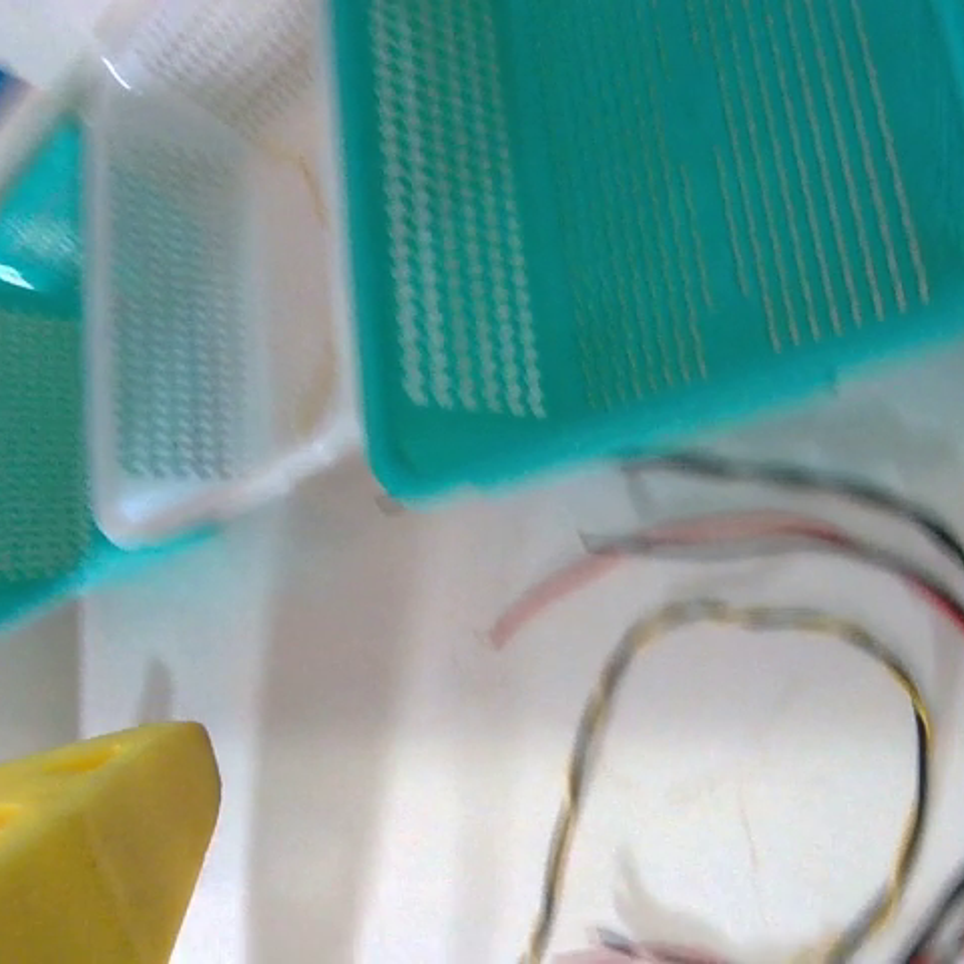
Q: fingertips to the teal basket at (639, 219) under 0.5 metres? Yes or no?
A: Yes
